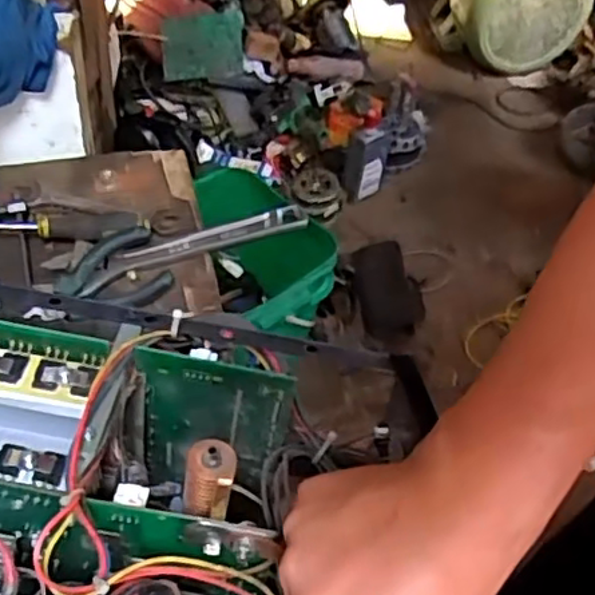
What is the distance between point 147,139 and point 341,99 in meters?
0.424

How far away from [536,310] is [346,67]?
1.419m

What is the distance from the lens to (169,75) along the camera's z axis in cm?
161.7

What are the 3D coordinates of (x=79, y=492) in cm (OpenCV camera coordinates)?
(-10.5, 9.4, 34.2)

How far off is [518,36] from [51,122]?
1.307 m

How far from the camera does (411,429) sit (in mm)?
427

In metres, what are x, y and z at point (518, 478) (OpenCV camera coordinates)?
(0.082, 0.069, 0.286)

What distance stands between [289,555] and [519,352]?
0.401 ft

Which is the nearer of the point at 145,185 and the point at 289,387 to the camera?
the point at 289,387

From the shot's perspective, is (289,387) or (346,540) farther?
(289,387)

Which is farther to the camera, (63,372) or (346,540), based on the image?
(63,372)

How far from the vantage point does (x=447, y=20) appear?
1.826 m

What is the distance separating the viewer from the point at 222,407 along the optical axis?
0.438 m

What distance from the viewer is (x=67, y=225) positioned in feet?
2.034

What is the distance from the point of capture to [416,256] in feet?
5.273

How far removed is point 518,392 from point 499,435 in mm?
19

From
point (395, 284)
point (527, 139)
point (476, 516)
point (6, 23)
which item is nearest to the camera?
point (476, 516)

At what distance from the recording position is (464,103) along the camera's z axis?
1.783 metres

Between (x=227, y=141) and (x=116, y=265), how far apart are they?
3.452 feet

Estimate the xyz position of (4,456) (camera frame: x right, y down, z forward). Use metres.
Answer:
(-0.150, 0.081, 0.363)

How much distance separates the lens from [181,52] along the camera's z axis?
159.1cm

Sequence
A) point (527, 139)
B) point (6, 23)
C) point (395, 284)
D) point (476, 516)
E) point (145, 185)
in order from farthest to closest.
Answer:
point (527, 139) → point (395, 284) → point (145, 185) → point (6, 23) → point (476, 516)

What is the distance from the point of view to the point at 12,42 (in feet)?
2.003
